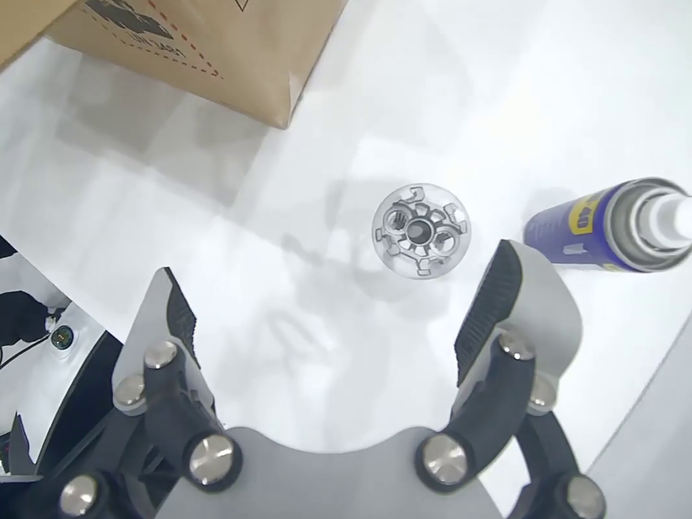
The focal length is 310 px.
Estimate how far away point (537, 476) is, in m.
0.071
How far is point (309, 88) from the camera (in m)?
0.266
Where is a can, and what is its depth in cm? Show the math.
Location: (597, 227)
Endpoints: (602, 190), (614, 271)
Apparent size = √((614 − 602)² + (271 − 190)²) = 82 px
Actual size ≈ 4.1 cm
Distance from the camera = focal length × actual size / apparent size = 310 × 4.1 / 82 = 15.5 cm
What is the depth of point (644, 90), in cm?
21.9
